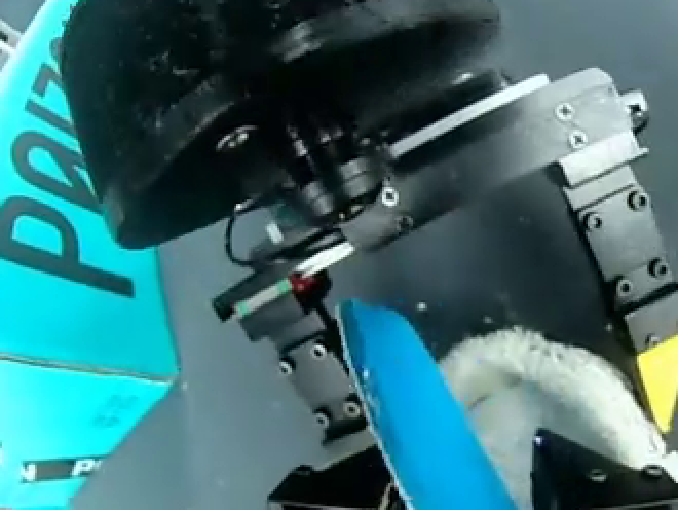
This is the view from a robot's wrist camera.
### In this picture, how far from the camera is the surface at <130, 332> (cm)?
Approx. 23.5 centimeters.

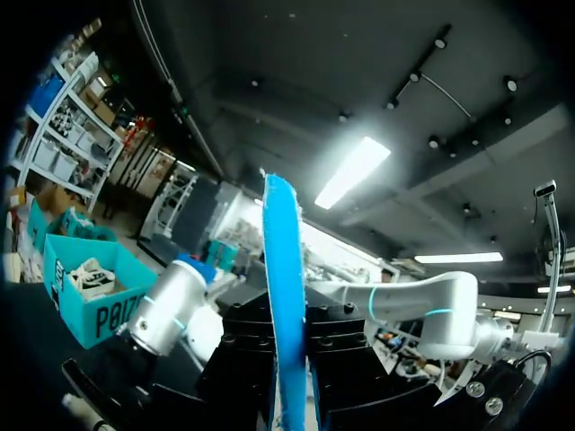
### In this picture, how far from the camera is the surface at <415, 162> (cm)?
Approx. 245.3 centimeters.

